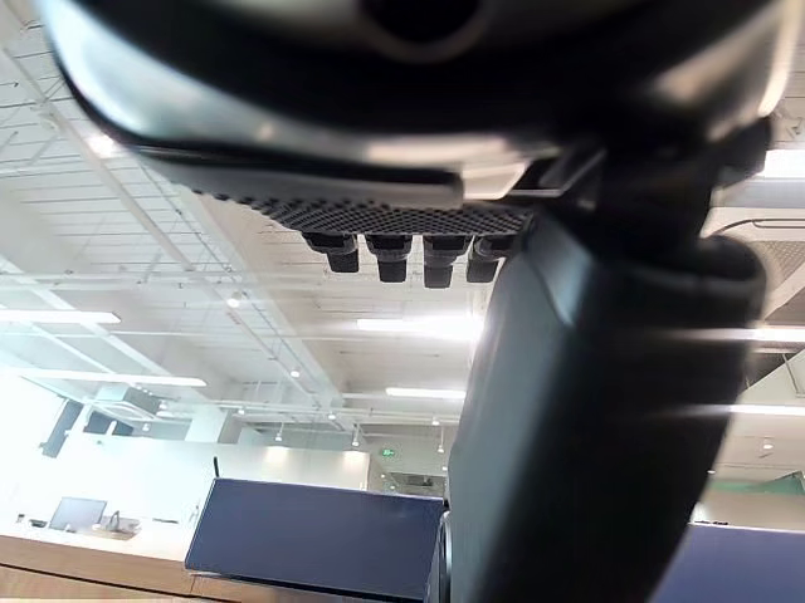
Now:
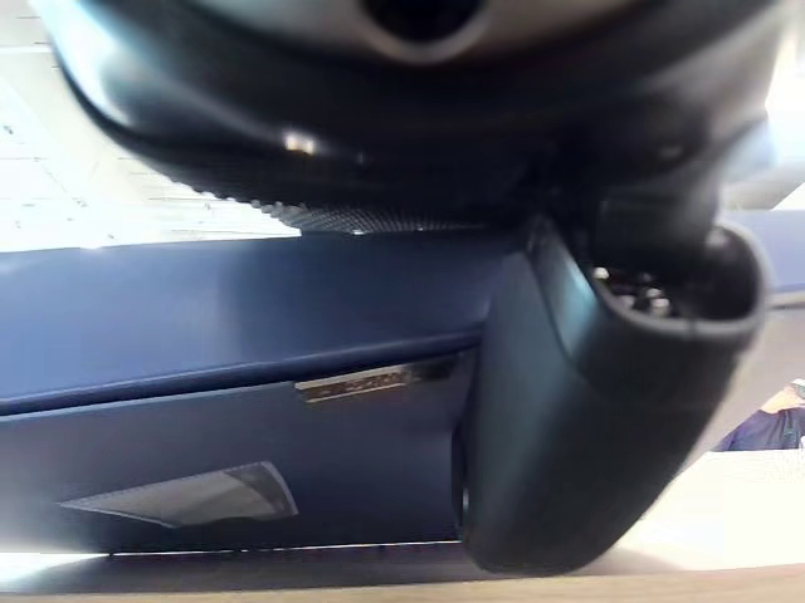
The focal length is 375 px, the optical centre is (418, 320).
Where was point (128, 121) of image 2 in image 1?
on the gripper
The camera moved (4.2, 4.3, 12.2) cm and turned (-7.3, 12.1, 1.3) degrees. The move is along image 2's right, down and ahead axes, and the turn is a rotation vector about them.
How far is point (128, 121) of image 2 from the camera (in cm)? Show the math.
Same point in image 1: it moves with the camera, so can't triangulate
Estimated depth ≈ 3.8 cm
